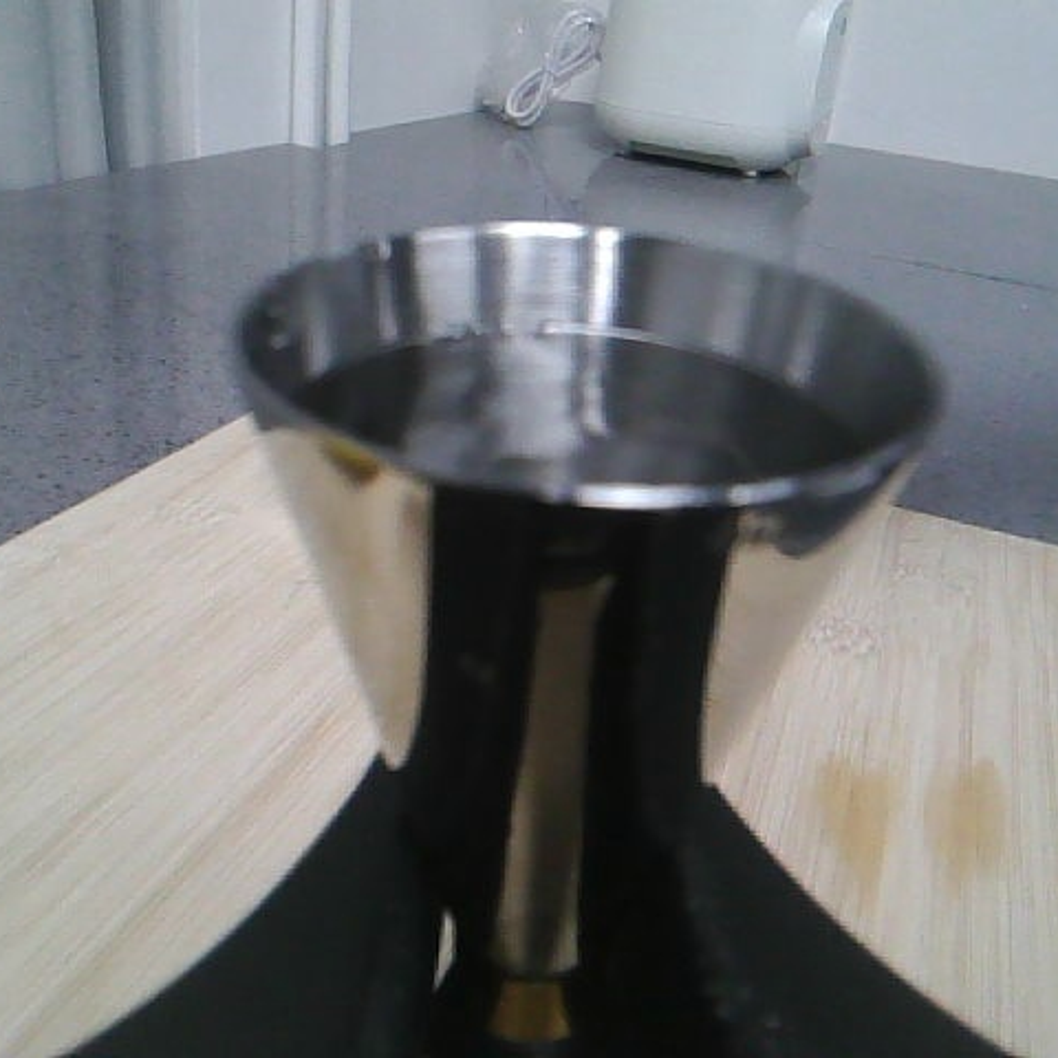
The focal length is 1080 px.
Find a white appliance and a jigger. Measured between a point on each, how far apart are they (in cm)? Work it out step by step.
White appliance: pixel (719, 82), depth ≈ 94.1 cm
Jigger: pixel (583, 461), depth ≈ 10.6 cm
Difference across the image ≈ 37.7 cm
Depth difference = 94.1 − 10.6 = 83.5 cm
Total distance = √(difference across the image² + depth difference²) = √(37.7² + 83.5²) = 91.6 cm
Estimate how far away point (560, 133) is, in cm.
109.6
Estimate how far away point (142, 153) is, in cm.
74.4
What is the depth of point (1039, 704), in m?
0.247
